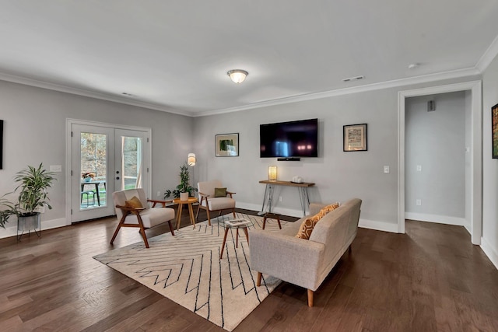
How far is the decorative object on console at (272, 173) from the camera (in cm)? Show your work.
Edges: (272, 165), (272, 181)
Physical size ≈ 35.8 cm
Size in the image = 181 - 165 = 16 px
Focal length ≈ 240 px
Depth = focal length * physical size / size in the image = 240 * 35.8 / 16 = 537.0 cm
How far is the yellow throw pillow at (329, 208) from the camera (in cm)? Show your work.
Edges: (320, 212), (338, 202)
Physical size ≈ 23.9 cm
Size in the image = sqrt((338 - 320)^2 + (212 - 202)^2) = 21 px
Depth = focal length * physical size / size in the image = 240 * 23.9 / 21 = 273.1 cm
